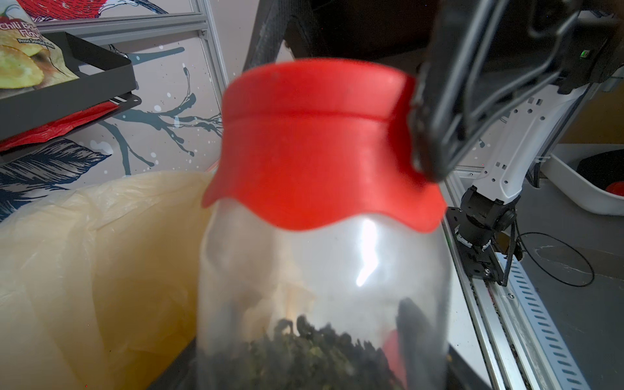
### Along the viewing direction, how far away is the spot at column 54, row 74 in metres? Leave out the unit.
0.265

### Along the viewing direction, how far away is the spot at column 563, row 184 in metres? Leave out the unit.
0.630

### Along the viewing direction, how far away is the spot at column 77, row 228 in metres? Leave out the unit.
0.220

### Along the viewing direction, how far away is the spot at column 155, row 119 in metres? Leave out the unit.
0.569

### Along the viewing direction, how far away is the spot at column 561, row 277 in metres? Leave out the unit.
0.455

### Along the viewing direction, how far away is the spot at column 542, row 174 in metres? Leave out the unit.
0.700

